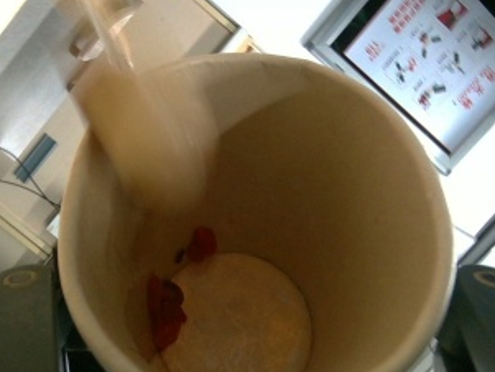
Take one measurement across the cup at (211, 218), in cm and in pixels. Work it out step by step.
True size ≈ 7.6 cm
Edge pixels: (61, 218), (448, 218)
Size in pixels = 448 - 61 = 387 px
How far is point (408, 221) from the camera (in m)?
0.078
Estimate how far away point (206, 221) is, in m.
0.152
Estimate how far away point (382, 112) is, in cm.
8.4
